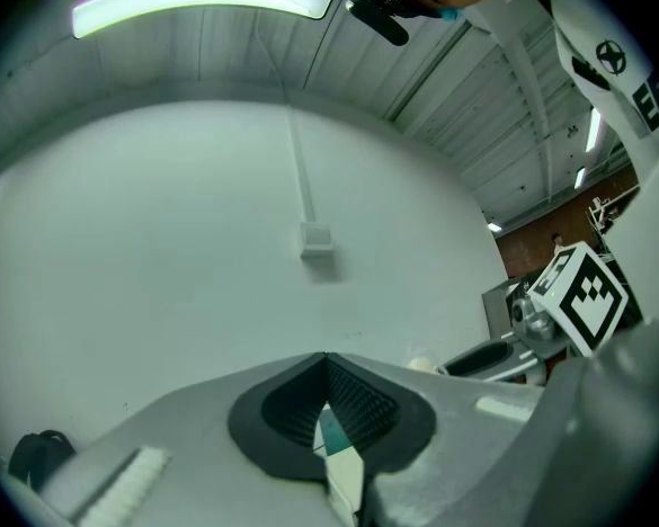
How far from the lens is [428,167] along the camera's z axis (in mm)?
1126

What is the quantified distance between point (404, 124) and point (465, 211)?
869 millimetres

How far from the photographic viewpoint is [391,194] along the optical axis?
727mm

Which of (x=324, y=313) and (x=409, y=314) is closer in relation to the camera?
(x=324, y=313)

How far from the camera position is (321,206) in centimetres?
53.0

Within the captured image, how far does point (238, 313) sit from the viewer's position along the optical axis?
334 mm

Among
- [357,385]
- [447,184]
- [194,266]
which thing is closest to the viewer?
[357,385]

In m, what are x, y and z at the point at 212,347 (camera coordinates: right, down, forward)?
(-0.243, 0.174, 0.288)

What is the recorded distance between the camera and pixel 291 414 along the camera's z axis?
63mm

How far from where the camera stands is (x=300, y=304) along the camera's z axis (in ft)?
1.305

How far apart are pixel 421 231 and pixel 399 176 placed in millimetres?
344

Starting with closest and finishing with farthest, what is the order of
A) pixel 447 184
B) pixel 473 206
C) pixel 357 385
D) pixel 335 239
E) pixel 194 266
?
pixel 357 385
pixel 194 266
pixel 335 239
pixel 447 184
pixel 473 206

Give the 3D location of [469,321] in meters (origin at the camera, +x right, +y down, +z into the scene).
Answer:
(0.685, 0.278, 0.678)

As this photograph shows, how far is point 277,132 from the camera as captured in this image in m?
0.589

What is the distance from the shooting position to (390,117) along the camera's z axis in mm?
1172

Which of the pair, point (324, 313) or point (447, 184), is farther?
point (447, 184)

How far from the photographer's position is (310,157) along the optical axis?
0.599 metres

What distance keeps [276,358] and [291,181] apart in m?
0.511

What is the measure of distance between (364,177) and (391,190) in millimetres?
149

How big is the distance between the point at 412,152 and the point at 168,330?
5.321ft

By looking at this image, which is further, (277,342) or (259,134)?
(259,134)

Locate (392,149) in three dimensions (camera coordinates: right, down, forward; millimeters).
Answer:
(409, -737, 953)

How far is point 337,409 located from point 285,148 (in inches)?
29.04
